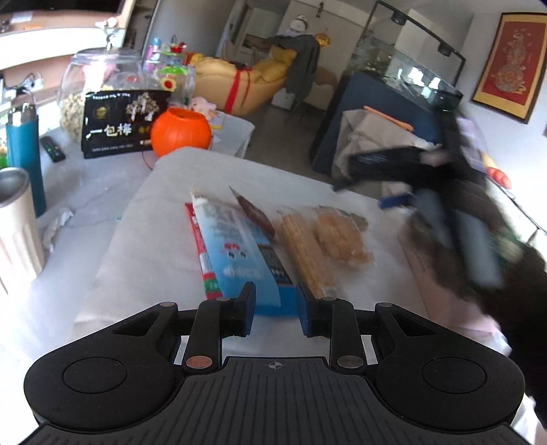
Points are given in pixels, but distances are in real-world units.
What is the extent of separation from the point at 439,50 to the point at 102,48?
244.7cm

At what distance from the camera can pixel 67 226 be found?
32.2cm

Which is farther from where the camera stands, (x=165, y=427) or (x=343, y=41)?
(x=343, y=41)

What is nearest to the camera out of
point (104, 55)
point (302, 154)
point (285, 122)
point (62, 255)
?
point (62, 255)

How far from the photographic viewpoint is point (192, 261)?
0.754ft

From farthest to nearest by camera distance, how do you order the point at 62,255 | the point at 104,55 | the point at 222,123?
1. the point at 222,123
2. the point at 104,55
3. the point at 62,255

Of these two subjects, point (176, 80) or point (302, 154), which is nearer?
point (176, 80)

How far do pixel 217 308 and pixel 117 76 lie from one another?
2.297 ft

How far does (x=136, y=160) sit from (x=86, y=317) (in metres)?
0.493

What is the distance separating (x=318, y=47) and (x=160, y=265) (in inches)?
76.75

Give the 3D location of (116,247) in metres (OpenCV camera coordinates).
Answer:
(-0.154, 0.021, 0.214)

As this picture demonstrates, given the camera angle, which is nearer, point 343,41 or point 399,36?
point 399,36

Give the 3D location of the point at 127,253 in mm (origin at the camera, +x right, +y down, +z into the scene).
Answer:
(-136, 25, 208)

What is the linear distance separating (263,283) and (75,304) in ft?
0.836

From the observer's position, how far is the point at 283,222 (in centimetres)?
28.7

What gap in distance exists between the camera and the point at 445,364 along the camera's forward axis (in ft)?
0.168

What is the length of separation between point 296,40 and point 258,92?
1.615ft

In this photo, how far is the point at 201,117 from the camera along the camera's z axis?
56.8cm

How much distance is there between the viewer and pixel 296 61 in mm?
1539

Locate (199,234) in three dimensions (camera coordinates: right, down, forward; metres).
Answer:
(-0.075, 0.008, 0.247)

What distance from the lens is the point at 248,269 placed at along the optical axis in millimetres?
204

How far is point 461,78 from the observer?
1.566 m

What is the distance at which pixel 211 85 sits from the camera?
148.7 centimetres
